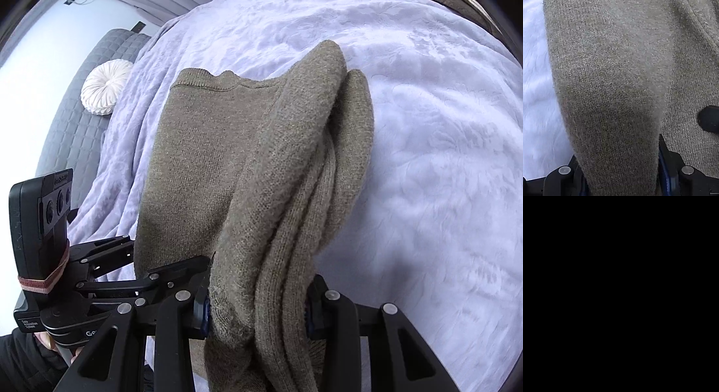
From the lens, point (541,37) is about 25 centimetres away.
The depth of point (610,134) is 7 centimetres.
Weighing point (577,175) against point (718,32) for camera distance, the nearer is point (577,175).
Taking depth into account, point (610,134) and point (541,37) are 26 centimetres apart.
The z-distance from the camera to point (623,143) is 7 centimetres.
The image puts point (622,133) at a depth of 7 centimetres.
